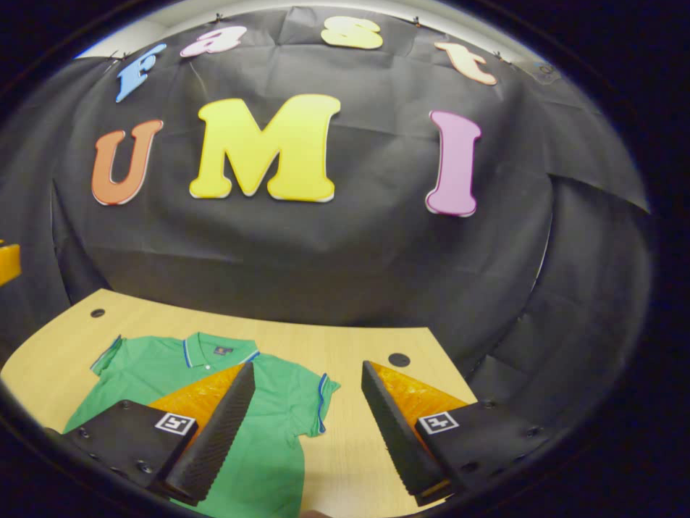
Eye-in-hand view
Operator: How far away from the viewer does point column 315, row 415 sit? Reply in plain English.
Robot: It's about 30.3 cm away.
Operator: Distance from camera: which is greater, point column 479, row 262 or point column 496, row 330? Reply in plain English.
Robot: It would be point column 496, row 330.
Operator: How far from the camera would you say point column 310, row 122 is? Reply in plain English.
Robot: The depth is 43.5 cm.
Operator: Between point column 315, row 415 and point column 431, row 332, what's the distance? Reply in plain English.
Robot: That's roughly 45.8 cm.
